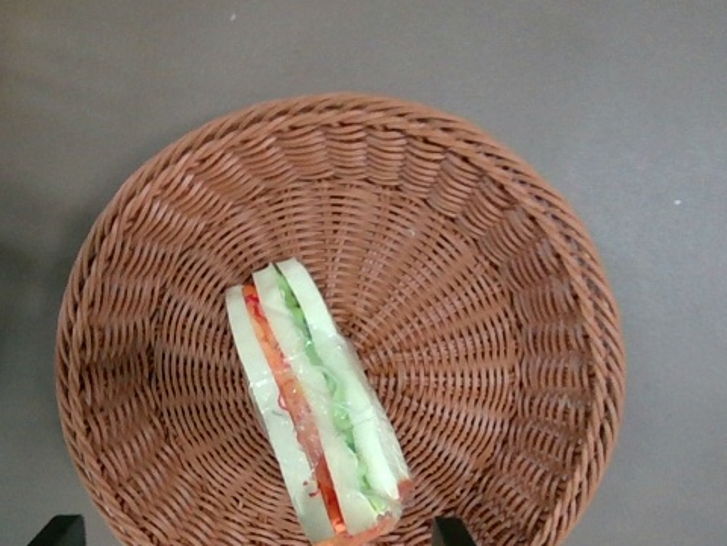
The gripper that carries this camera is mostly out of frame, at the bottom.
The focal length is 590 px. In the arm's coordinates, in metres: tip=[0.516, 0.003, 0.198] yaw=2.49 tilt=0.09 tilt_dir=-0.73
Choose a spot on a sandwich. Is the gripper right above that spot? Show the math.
Sandwich: pixel (312, 416)
Spot straight below the gripper: (298, 418)
Gap right in the image ≈ 0.006 m
Gap up in the image ≈ 0.001 m
Image right, in the arm's axes = (cos(yaw), sin(yaw)) = (cos(2.49), sin(2.49)) = (-0.795, 0.606)
Image up, in the arm's axes = (-sin(yaw), cos(yaw)) = (-0.606, -0.795)
Move = gap right × image right + gap up × image up = 0.006 × (-0.795, 0.606) + 0.001 × (-0.606, -0.795) = (-0.005, 0.003) m
Target = tip + move = (0.516, 0.003) + (-0.005, 0.003) = (0.511, 0.006) m
Length of the move = √((-0.005)² + 0.003²) = 0.006 m
Lined up (within 0.02 m)? 0.006 < 0.02, so yes
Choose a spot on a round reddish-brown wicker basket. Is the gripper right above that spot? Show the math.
Round reddish-brown wicker basket: pixel (486, 329)
Spot straight below the gripper: (298, 418)
Gap right in the image ≈ 0.098 m
Gap up in the image ≈ 0.028 m
Image right, in the arm's axes = (cos(yaw), sin(yaw)) = (cos(2.49), sin(2.49)) = (-0.795, 0.606)
Image up, in the arm's axes = (-sin(yaw), cos(yaw)) = (-0.606, -0.795)
Move = gap right × image right + gap up × image up = 0.098 × (-0.795, 0.606) + 0.028 × (-0.606, -0.795) = (-0.095, 0.037) m
Target = tip + move = (0.516, 0.003) + (-0.095, 0.037) = (0.421, 0.040) m
Length of the move = √((-0.095)² + 0.037²) = 0.102 m
Lined up (within 0.02 m)? 0.102 ≥ 0.02, so no
